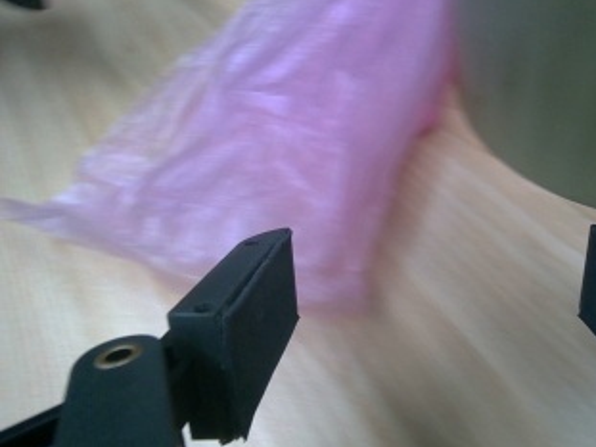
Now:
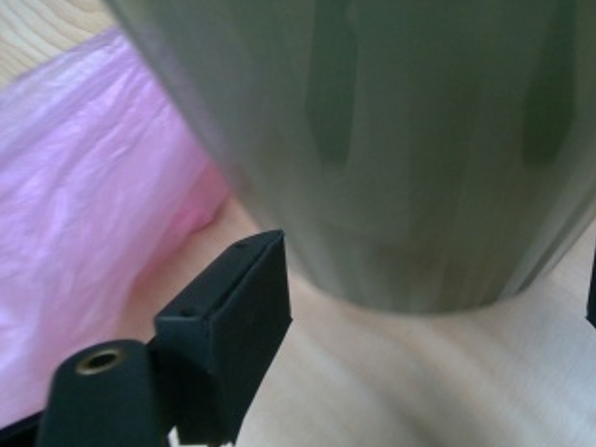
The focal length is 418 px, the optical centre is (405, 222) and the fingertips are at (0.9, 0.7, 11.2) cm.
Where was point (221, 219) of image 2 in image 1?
[441, 129]
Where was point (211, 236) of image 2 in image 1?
[433, 142]
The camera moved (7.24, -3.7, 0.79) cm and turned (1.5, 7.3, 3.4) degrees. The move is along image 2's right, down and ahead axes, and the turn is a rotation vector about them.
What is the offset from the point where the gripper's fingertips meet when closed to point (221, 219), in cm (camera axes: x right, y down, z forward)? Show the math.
In image 1: (441, 129)
Lens distortion: small
Corrected for the turn = (441, 129) rotated by (-1.5, -7.3, -3.4) degrees = (382, 140)
Shift in x = 382 − 221 = 161 px
Pixels from centre = 382 − 405 = -23 px
Depth = (focal length × move right − pixels from centre × move ahead) / shift = (418 × 7.24 − (-23) × 0.79) / 161 = (3026.32 − (-18.17)) / 161 = 3044.49 / 161 = 18.9 cm
Right of the camera = (x − centre x) × depth / focal length = (221 − 405) × 18.9 / 418 = -8.3 cm
Down from the camera = (y − centre y) × depth / focal length = (219 − 222) × 18.9 / 418 = -0.1 cm
Offset = (right, down, depth) − fingertips = (-8.3, -0.1, 18.9) − (0.9, 0.7, 11.2) = (-9.2, -0.8, 7.7) cm
Between the fingers? no
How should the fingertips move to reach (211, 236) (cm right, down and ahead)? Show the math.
In image 1: (433, 142)
Lens distortion: small
Corrected for the turn = (433, 142) rotated by (-1.5, -7.3, -3.4) degrees = (375, 153)
Shift in x = 375 − 211 = 164 px
Pixels from centre = 375 − 405 = -30 px
Depth = (focal length × move right − pixels from centre × move ahead) / shift = (418 × 7.24 − (-30) × 0.79) / 164 = (3026.32 − (-23.7)) / 164 = 3050.02 / 164 = 18.6 cm
Right of the camera = (x − centre x) × depth / focal length = (211 − 405) × 18.6 / 418 = -8.6 cm
Down from the camera = (y − centre y) × depth / focal length = (236 − 222) × 18.6 / 418 = 0.6 cm
Offset = (right, down, depth) − fingertips = (-8.6, 0.6, 18.6) − (0.9, 0.7, 11.2) = (-9.5, -0.1, 7.4) cm
Between the fingers? no
